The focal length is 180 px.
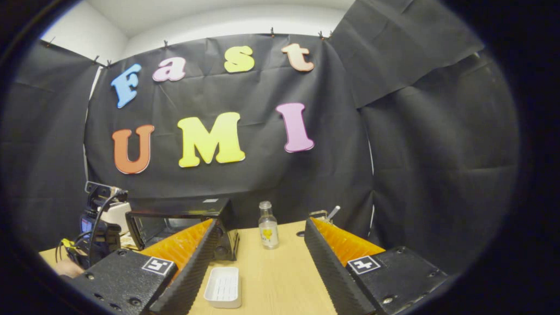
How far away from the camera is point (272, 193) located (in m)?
0.894

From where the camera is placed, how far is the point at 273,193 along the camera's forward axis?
0.894 meters

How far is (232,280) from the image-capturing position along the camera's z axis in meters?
0.314

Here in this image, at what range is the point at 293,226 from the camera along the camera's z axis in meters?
0.748

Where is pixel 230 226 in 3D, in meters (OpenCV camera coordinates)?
(-0.159, 0.267, 0.533)

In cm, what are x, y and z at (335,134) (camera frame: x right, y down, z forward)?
(32.6, -14.9, 97.1)

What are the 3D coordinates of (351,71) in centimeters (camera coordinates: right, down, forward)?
(49.1, -62.8, 95.3)

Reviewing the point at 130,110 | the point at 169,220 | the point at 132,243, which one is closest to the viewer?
the point at 132,243

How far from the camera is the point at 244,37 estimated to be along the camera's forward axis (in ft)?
3.271

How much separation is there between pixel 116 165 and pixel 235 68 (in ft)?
3.366

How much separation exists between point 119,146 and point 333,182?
129.9 cm

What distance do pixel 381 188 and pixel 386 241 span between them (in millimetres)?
370

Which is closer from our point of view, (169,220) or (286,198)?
(169,220)

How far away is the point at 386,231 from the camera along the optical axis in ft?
2.587

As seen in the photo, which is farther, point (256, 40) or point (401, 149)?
point (256, 40)

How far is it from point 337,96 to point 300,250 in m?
0.966

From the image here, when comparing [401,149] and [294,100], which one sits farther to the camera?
[294,100]

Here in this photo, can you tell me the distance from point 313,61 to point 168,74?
99.1cm

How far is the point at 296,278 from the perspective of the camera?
0.356 metres

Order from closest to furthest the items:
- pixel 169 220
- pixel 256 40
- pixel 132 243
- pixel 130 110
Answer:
pixel 132 243, pixel 169 220, pixel 130 110, pixel 256 40

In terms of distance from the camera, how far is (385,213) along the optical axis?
81.9cm

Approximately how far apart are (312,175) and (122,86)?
4.688ft

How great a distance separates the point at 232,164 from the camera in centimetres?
88.1
